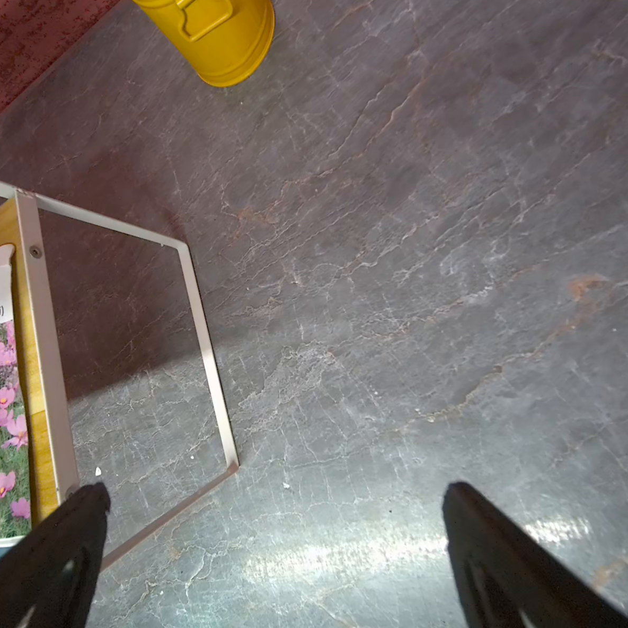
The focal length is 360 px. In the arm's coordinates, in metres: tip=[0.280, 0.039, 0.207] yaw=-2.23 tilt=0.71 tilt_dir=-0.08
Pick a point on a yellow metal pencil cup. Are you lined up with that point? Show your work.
Yellow metal pencil cup: at (220, 26)
Spot straight below the gripper: (381, 402)
Gap right in the image ≈ -0.106 m
Gap up in the image ≈ 0.276 m
Image right, in the arm's axes = (cos(yaw), sin(yaw)) = (cos(-2.23), sin(-2.23)) = (-0.612, -0.790)
Image up, in the arm's axes = (-sin(yaw), cos(yaw)) = (0.790, -0.612)
Move = gap right × image right + gap up × image up = -0.106 × (-0.612, -0.790) + 0.276 × (0.790, -0.612) = (0.283, -0.085) m
New position = tip + move = (0.280, 0.039) + (0.283, -0.085) = (0.563, -0.046) m
Distance to move = √(0.283² + (-0.085)²) = 0.295 m
Lined up (within 0.02 m)? 0.295 ≥ 0.02, so no
